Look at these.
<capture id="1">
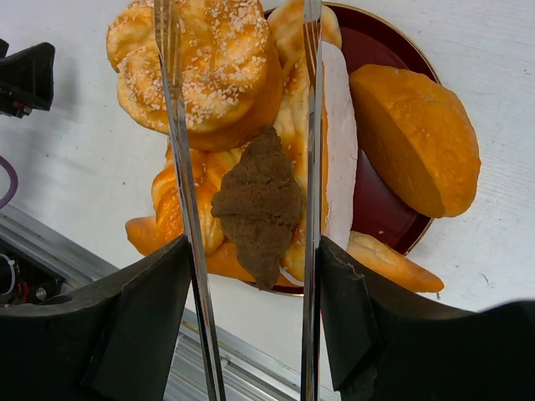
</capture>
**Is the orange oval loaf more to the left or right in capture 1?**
right

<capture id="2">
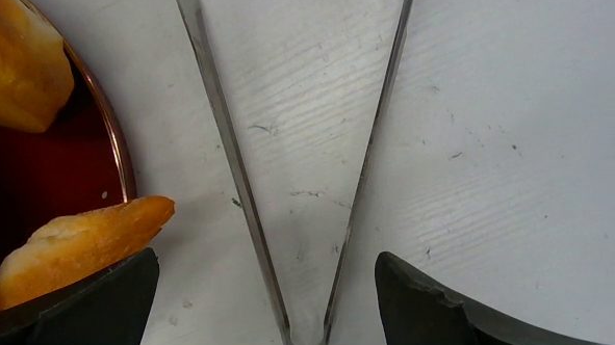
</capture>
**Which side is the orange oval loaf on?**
left

